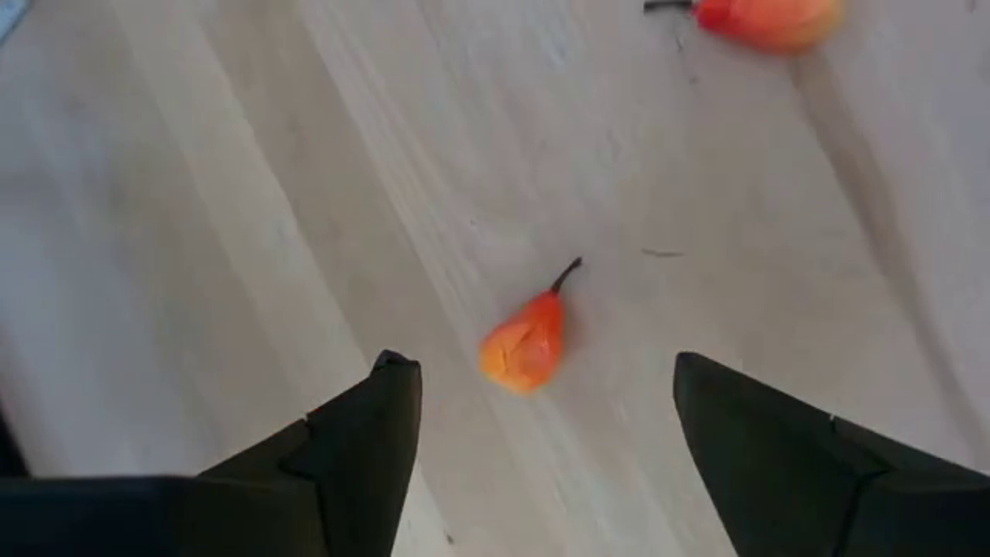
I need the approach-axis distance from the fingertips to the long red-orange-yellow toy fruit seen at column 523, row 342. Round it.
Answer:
5 centimeters
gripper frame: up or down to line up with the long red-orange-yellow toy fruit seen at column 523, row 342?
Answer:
down
